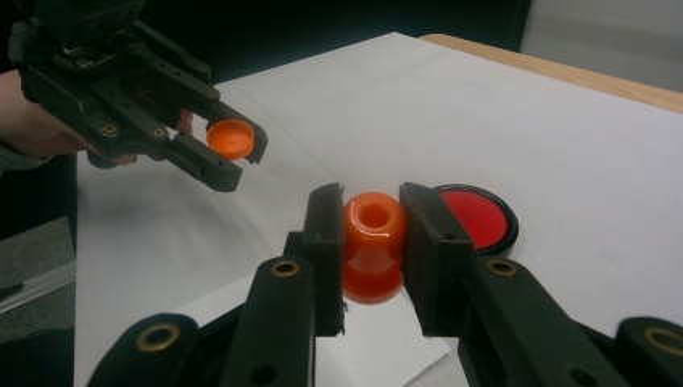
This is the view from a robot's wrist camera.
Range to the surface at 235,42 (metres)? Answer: 0.606 m
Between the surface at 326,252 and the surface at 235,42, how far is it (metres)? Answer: 0.624 m
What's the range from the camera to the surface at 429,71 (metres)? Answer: 0.450 m
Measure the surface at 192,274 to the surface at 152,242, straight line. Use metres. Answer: 0.053 m
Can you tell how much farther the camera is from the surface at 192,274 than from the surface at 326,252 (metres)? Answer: 0.154 m
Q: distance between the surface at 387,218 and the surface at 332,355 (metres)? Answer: 0.112 m
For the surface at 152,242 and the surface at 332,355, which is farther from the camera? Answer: the surface at 152,242
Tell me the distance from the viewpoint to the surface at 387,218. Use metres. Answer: 0.095 m
